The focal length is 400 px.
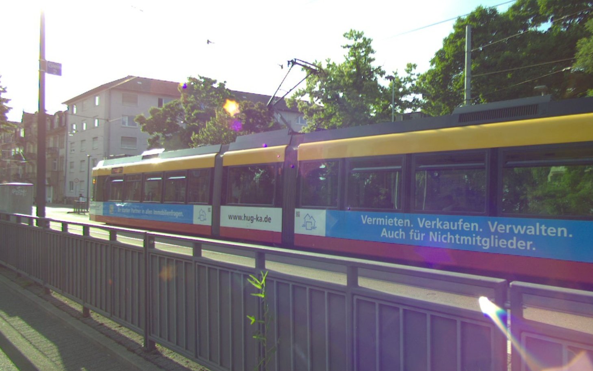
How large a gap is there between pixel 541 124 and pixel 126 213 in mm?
16564

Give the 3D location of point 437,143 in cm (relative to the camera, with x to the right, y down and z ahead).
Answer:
(289, -84, 814)

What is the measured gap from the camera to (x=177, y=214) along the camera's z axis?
15113 mm

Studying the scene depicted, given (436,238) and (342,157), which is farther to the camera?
(342,157)

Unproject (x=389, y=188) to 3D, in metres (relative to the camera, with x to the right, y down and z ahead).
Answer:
(2.76, 0.09, 11.78)

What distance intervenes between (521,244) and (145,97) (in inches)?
2285

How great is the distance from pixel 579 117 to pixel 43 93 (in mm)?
8351

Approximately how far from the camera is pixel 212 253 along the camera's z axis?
11.6 metres

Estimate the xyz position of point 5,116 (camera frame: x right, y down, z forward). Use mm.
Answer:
(-9212, -2130, 13395)

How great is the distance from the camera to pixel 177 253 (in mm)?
11534

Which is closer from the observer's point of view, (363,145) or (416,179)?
(416,179)

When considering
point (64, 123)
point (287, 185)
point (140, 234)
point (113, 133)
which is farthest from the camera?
point (64, 123)

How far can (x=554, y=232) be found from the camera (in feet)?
21.5

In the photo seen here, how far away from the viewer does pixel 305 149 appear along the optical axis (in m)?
10.8

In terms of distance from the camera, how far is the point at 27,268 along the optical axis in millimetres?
6179

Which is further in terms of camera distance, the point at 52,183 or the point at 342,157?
the point at 52,183

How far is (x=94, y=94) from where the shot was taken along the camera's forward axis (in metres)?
58.0

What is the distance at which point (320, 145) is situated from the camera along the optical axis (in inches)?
410

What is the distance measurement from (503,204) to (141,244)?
11.2m

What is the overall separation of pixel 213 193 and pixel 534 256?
384 inches

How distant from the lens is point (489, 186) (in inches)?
290

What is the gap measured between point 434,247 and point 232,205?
270 inches

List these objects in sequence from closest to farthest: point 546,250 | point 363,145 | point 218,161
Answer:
1. point 546,250
2. point 363,145
3. point 218,161
